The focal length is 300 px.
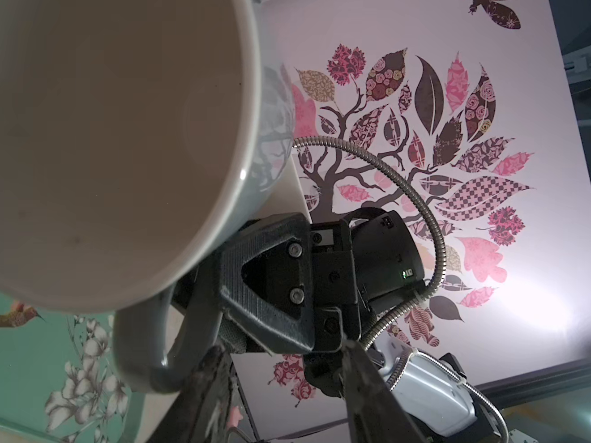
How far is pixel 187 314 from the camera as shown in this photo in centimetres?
9.5

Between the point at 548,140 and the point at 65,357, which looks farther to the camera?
the point at 548,140

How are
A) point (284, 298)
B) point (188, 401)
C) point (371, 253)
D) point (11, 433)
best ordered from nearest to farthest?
point (188, 401), point (284, 298), point (371, 253), point (11, 433)

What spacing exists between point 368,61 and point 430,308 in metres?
0.57

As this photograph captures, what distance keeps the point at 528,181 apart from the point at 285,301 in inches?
30.55

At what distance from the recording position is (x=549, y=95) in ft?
2.19

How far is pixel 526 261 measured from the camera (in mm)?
738

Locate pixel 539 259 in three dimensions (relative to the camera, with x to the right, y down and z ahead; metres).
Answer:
(0.565, 0.079, 0.737)

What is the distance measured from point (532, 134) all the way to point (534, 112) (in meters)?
0.04

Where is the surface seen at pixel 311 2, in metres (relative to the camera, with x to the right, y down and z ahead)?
(0.035, -0.462, 0.636)

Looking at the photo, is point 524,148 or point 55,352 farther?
point 524,148

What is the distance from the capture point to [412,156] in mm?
698

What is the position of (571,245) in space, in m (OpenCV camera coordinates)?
(0.634, 0.048, 0.728)

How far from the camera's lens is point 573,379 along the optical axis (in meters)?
0.77

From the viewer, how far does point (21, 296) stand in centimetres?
5.9

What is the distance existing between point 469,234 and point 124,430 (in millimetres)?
743

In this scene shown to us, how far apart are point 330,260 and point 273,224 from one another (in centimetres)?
4.6

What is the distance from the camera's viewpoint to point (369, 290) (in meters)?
0.24

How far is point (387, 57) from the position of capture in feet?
2.16

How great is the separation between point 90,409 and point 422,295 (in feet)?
1.28

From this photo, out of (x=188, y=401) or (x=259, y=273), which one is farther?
(x=259, y=273)

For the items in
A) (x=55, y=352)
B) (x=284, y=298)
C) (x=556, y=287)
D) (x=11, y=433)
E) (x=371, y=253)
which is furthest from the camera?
(x=556, y=287)

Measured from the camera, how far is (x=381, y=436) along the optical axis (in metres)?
0.07
